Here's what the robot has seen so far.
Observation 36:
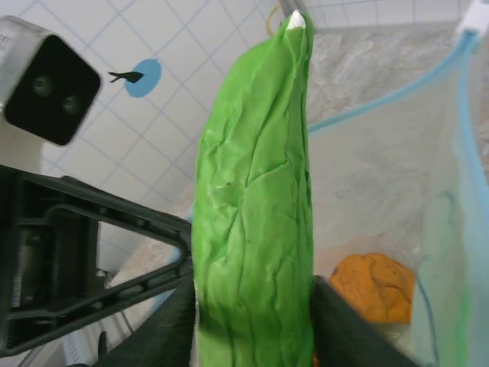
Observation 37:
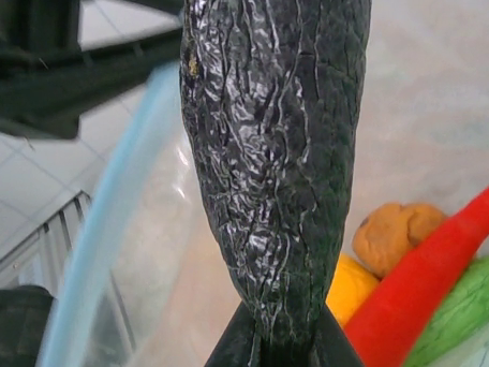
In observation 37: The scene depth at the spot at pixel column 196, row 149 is eight centimetres.
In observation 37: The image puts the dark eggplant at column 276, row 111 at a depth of seven centimetres.
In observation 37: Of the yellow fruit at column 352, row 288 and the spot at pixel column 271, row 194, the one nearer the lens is the spot at pixel column 271, row 194.
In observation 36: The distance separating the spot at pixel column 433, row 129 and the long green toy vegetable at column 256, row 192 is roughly forty-two centimetres.
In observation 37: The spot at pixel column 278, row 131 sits seven centimetres from the camera.
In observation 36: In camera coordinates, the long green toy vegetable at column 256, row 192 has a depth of eight centimetres.
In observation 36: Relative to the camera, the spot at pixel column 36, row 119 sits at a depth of twelve centimetres.
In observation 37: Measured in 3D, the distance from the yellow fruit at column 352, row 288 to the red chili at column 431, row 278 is five centimetres.
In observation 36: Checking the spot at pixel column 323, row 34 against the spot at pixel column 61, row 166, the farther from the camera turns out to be the spot at pixel column 323, row 34.
